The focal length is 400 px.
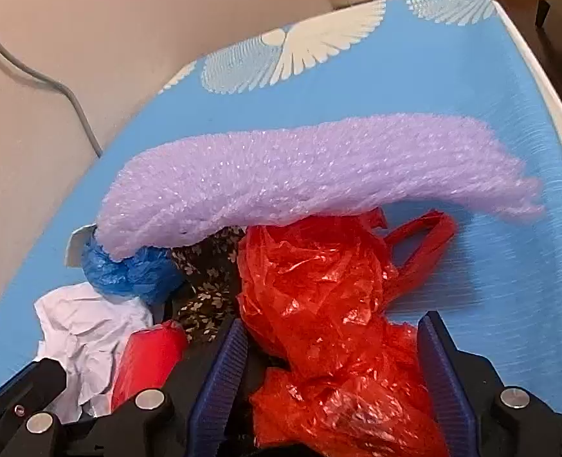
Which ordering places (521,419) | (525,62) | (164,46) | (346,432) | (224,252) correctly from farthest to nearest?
(164,46)
(525,62)
(224,252)
(346,432)
(521,419)

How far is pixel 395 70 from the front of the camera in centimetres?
30.7

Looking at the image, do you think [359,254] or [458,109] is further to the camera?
[458,109]

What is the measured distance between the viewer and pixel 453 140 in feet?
0.395

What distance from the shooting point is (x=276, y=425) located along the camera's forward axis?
0.108 m

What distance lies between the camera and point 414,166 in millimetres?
113

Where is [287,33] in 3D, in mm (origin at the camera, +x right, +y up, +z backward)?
(2, 260, -484)

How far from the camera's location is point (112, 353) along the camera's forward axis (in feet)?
0.609

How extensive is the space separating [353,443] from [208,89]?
0.458 meters

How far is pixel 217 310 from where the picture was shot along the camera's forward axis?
16.4cm

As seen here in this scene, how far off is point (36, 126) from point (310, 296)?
41.6 cm

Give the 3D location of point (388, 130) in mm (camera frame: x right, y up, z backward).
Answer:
(37, 34, -131)

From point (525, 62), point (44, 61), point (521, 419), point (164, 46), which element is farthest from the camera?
point (164, 46)

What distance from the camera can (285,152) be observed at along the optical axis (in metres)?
0.130

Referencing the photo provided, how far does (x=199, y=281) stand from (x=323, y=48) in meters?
0.332

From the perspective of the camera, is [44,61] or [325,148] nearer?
[325,148]

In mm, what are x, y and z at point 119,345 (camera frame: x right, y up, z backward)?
(-86, -60, -188)

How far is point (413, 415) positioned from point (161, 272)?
13.8 centimetres

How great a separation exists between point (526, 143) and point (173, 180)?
0.563ft

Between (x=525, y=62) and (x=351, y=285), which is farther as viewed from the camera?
(x=525, y=62)

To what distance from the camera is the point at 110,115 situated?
0.478 meters

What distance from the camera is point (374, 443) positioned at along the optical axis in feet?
0.314

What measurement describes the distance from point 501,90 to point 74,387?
1.011 ft
